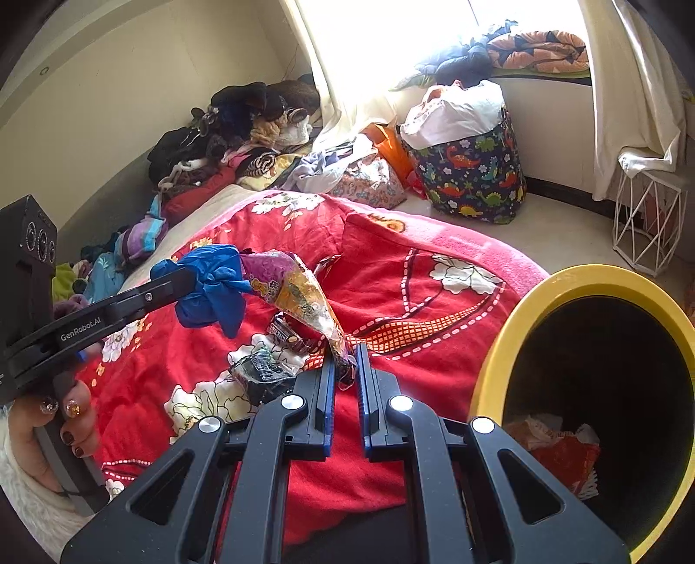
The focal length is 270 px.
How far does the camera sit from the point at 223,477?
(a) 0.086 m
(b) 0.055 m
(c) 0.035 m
b
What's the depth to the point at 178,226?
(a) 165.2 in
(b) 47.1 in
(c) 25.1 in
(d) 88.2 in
b
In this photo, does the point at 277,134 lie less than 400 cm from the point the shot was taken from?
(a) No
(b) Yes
b
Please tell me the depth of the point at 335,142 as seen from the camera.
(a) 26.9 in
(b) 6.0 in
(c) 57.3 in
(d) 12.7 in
c
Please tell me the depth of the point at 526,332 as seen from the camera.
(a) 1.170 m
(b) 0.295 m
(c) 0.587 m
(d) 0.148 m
d
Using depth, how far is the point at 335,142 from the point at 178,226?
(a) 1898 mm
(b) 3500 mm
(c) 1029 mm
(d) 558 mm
c
